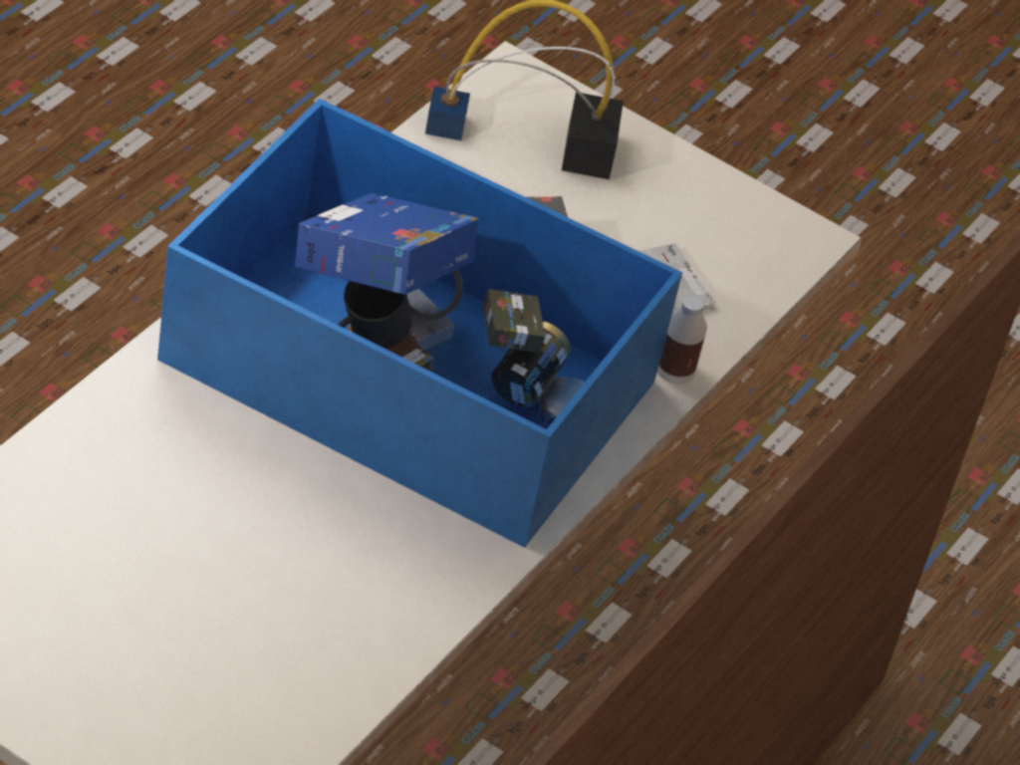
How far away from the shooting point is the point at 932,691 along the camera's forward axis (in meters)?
5.318

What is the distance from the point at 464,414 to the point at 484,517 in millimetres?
176

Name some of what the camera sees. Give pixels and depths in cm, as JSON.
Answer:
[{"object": "box", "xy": [513, 321], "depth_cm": 432.8}]

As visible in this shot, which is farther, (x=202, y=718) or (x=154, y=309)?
(x=154, y=309)

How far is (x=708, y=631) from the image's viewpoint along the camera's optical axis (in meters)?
4.050

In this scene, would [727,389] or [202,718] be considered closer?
[202,718]

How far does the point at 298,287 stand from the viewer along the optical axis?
14.823 feet

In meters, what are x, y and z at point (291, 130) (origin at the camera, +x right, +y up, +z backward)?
(-0.314, 0.361, -4.429)

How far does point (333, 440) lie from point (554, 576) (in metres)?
1.164

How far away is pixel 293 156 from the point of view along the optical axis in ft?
14.673

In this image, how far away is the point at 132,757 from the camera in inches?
152.53

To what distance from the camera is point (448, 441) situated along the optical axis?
4.173 metres

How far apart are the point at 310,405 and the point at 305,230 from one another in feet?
0.795

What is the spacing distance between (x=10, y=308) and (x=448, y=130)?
1206 mm

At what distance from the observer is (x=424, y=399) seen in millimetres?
4147

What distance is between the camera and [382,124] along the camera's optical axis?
6167mm

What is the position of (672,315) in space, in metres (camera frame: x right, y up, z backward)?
(0.235, 0.097, -4.445)

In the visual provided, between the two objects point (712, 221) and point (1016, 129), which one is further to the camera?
point (1016, 129)
